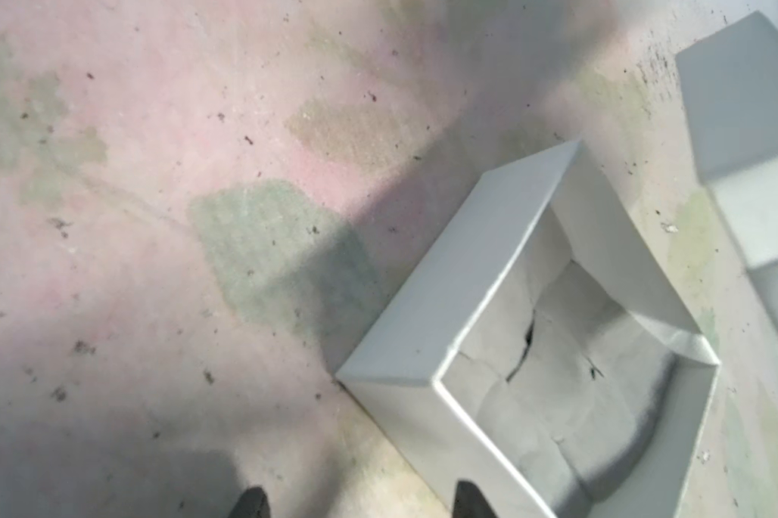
Operator: I need to line up with the box at (505,398). How far sideways?
Robot: Approximately 37mm to the right.
Operator: How far past the fingertips, in the pointing direction, is the box at (505,398)?
Robot: 34mm.
